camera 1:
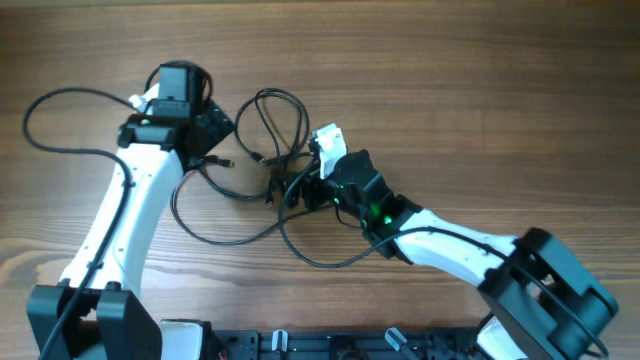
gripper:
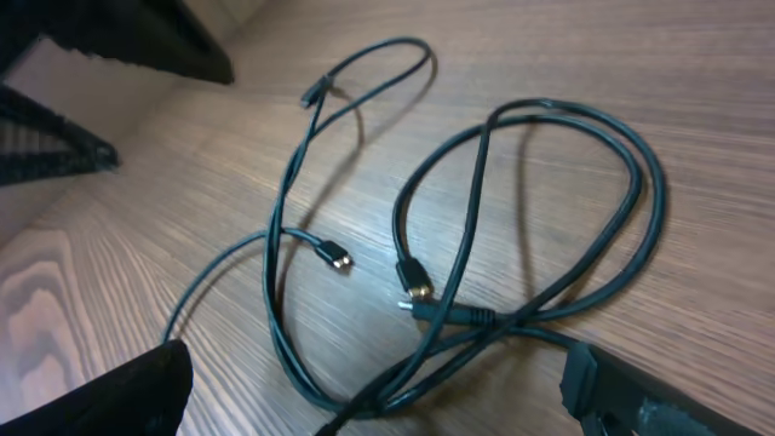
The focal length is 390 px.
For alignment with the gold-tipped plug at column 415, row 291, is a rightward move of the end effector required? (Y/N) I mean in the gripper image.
Y

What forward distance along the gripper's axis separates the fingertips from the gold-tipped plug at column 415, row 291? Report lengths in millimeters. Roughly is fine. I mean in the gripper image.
124

